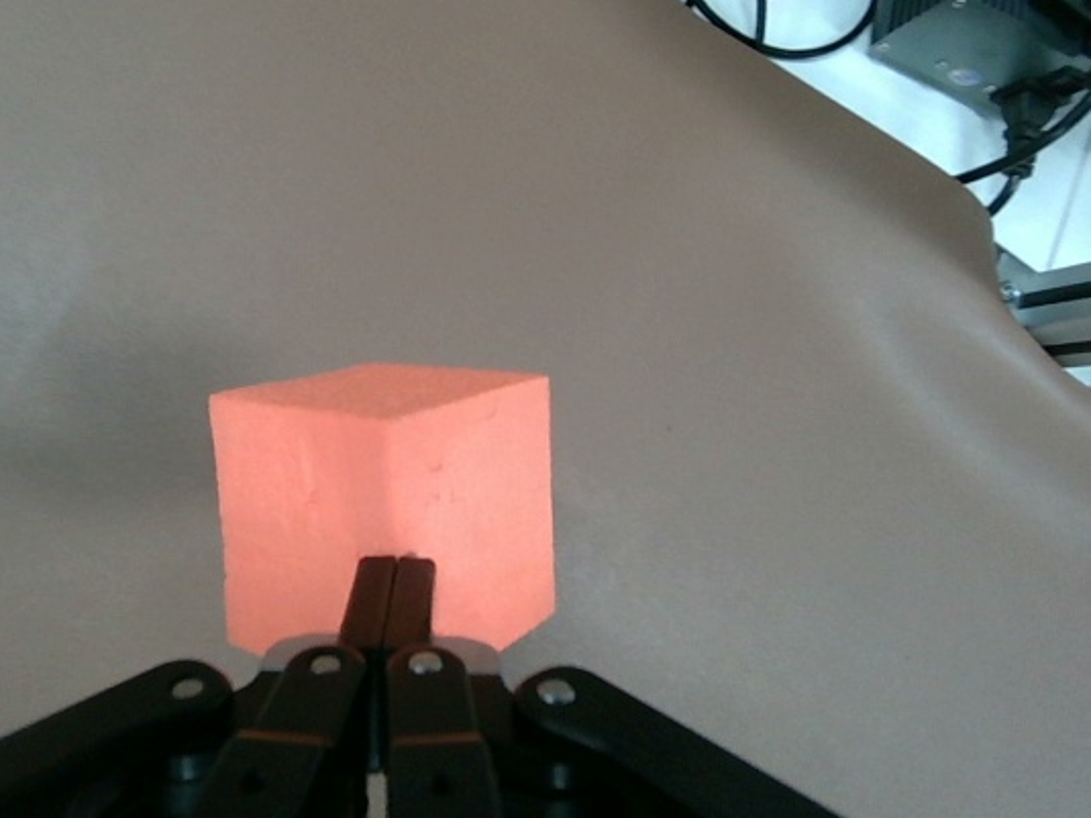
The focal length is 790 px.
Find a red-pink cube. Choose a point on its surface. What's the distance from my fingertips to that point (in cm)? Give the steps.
Where the fingertips would meet: at (395, 636), depth ≈ 16.4 cm
Red-pink cube: at (384, 502), depth ≈ 15.9 cm
Ahead = object depth - fingertip depth = 15.9 - 16.4 = -0.5 cm
Right of the fingertips ≈ -0.2 cm
Down from the fingertips ≈ -2.9 cm
Total distance = sqrt(ahead^2 + right^2 + down^2) = sqrt((-0.5)^2 + (-0.2)^2 + (-2.9)^2) = 2.9 cm
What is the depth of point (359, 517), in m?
0.162
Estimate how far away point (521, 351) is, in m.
0.339
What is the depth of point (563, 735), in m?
0.102
